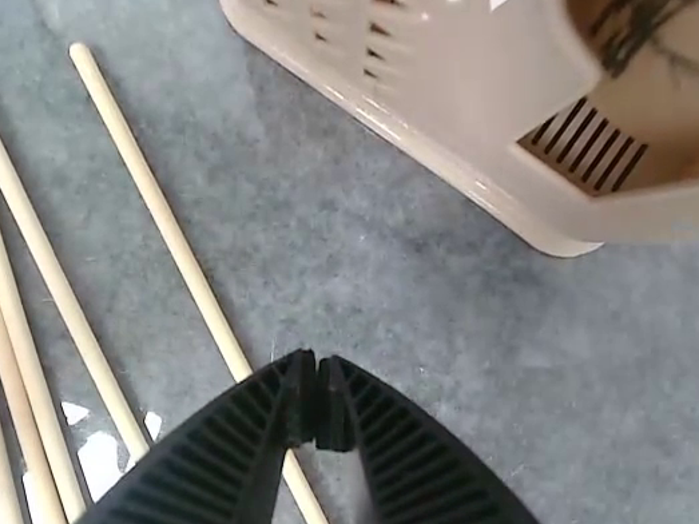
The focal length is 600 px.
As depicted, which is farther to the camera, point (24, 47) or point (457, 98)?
point (24, 47)

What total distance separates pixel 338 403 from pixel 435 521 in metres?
0.04

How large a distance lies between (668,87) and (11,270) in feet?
0.59

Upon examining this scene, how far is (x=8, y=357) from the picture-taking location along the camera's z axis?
18.5cm

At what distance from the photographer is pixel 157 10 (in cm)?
18.7

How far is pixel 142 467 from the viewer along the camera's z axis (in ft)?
0.30

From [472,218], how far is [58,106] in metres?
0.13

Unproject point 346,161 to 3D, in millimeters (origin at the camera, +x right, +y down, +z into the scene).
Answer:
(-1, -32, 189)

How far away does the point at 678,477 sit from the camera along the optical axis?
19.1cm

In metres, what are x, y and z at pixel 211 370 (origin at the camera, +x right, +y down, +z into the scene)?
(-0.043, 0.034, 0.188)

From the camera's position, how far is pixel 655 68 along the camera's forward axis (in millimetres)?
86

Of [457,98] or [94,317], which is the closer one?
[457,98]

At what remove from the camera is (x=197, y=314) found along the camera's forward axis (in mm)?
188

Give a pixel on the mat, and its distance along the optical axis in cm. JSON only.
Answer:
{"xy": [499, 365], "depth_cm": 19.0}

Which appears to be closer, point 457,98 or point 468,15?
point 468,15

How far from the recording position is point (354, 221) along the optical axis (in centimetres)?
18.9

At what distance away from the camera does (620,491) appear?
0.19 metres
